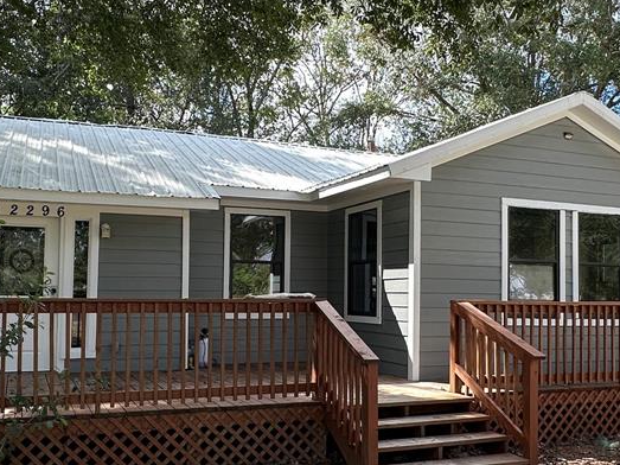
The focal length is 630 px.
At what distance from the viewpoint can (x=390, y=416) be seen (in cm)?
592

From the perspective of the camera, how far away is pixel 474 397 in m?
6.13

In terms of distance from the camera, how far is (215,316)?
27.5 feet

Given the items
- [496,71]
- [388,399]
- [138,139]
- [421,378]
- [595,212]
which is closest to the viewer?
[388,399]

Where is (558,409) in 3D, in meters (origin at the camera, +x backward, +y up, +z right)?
(-6.72, -1.88, 2.62)

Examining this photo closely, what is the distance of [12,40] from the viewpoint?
7.95 meters

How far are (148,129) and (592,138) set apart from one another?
756 centimetres

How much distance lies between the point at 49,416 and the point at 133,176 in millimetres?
3937

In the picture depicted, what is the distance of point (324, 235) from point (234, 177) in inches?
61.6

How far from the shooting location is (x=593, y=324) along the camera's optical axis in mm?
7438

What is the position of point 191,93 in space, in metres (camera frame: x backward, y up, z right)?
(-24.09, 5.25, -4.52)

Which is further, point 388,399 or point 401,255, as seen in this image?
point 401,255

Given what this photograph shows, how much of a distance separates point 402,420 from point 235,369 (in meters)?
1.57

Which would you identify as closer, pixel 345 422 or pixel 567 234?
pixel 345 422

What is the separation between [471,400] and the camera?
241 inches

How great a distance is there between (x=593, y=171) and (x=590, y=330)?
2.37 meters

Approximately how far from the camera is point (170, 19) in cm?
676

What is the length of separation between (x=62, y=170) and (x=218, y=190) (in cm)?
195

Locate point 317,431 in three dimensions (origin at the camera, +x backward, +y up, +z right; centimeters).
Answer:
(-573, -182, 6)

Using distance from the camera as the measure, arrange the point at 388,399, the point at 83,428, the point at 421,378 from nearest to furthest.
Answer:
the point at 83,428
the point at 388,399
the point at 421,378

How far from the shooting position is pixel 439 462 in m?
5.30

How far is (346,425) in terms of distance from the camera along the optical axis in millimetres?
5277

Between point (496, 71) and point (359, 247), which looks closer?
point (359, 247)
